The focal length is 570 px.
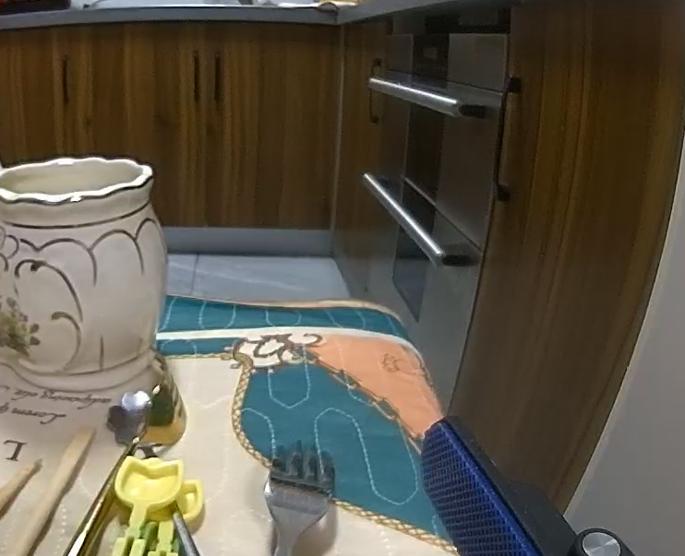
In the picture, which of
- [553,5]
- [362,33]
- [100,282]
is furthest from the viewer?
[362,33]

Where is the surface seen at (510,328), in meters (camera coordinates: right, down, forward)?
(0.205, 0.059, 0.664)

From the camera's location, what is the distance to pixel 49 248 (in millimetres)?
210

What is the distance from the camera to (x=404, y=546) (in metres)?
0.184

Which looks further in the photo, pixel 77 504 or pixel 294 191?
pixel 294 191

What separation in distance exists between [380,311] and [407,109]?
2.527 feet

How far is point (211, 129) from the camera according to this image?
1623 millimetres

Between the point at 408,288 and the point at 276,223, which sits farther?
the point at 276,223

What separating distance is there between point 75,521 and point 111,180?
0.556ft

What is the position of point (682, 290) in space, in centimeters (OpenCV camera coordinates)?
(17.8, 0.7, 25.4)

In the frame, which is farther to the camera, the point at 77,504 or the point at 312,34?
the point at 312,34

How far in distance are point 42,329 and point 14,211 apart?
53 millimetres

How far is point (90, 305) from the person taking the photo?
22.1 centimetres

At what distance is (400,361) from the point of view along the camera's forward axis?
0.995 feet

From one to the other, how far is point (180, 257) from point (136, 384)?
60.82 inches

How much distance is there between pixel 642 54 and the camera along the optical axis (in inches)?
15.73

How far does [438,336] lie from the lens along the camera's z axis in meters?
0.906

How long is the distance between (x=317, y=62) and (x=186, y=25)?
0.400m

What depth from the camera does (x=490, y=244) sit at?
719 millimetres

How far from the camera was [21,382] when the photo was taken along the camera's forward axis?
0.793 ft

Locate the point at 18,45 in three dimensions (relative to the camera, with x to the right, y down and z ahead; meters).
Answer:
(-0.933, -0.713, 1.395)

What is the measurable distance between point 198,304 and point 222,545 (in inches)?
7.25

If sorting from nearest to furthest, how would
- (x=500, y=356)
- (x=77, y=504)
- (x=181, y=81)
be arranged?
(x=77, y=504), (x=500, y=356), (x=181, y=81)
